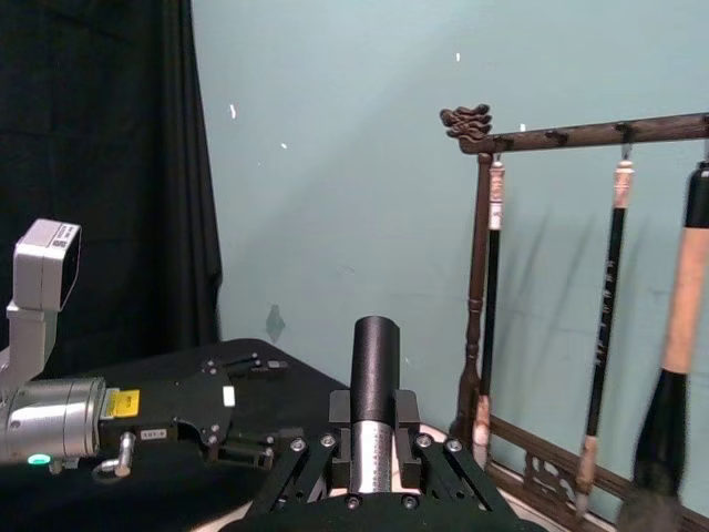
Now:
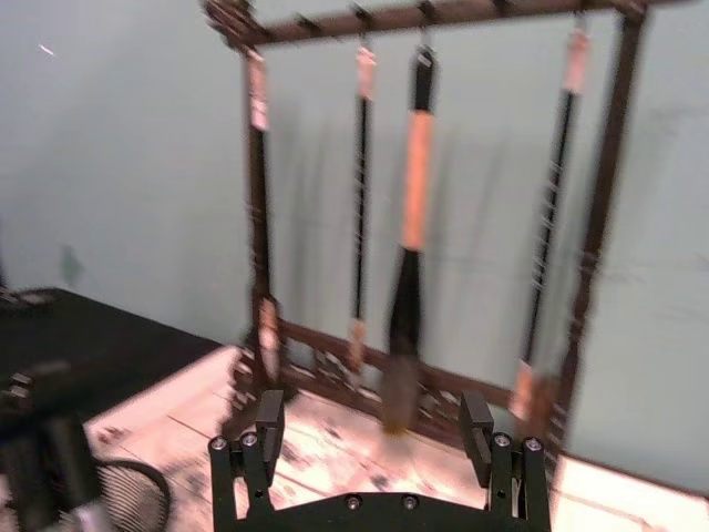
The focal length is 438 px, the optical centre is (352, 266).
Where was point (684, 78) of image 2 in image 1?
out of view
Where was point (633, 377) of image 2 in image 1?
out of view
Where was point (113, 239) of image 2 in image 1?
[314, 303]
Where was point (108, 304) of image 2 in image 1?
[303, 360]
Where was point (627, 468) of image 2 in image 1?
out of view
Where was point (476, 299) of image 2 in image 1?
hidden
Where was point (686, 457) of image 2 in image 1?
out of view
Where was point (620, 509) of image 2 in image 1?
out of view
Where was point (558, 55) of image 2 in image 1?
out of view
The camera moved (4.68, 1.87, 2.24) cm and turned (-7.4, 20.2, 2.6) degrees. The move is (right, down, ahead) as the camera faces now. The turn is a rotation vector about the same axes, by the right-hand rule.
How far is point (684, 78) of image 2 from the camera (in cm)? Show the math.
Match in image 1: out of view, so can't triangulate
Depth ~ 29.3 cm
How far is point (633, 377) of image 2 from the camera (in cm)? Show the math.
Match in image 1: out of view, so can't triangulate
Depth ~ 35.8 cm
